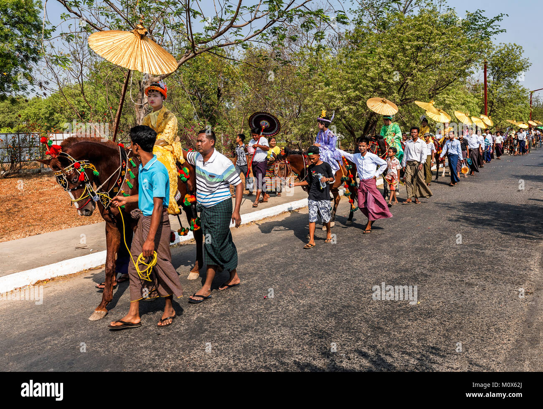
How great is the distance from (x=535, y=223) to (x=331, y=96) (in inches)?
489

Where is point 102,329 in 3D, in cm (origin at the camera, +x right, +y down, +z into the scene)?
(-187, 139, 441)

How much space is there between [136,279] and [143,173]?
3.79ft

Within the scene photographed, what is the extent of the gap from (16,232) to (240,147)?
6659mm

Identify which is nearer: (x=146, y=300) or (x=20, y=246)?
(x=146, y=300)

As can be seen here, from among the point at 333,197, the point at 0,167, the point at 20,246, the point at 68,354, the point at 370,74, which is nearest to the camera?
the point at 68,354

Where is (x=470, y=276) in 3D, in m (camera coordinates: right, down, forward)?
(2.83, 1.03, 5.65)

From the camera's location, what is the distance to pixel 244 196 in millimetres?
13648

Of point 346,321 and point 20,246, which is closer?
point 346,321

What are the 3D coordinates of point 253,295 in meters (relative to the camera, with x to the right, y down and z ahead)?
(-0.24, 1.20, 5.22)

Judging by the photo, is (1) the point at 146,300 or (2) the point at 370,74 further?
(2) the point at 370,74

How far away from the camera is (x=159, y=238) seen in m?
4.39

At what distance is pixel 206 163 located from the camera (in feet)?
16.9

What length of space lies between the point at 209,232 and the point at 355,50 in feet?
55.2

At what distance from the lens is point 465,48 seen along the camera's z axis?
21.0 metres

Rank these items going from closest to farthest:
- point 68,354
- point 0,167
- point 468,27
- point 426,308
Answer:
point 68,354, point 426,308, point 0,167, point 468,27

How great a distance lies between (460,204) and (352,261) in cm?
597

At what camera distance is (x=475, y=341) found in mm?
3906

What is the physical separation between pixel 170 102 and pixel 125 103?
403 centimetres

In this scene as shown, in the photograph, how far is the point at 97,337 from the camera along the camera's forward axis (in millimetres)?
4227

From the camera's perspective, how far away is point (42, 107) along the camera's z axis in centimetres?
4222

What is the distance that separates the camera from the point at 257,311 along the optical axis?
4.73 metres

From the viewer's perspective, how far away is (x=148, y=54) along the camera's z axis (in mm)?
5148
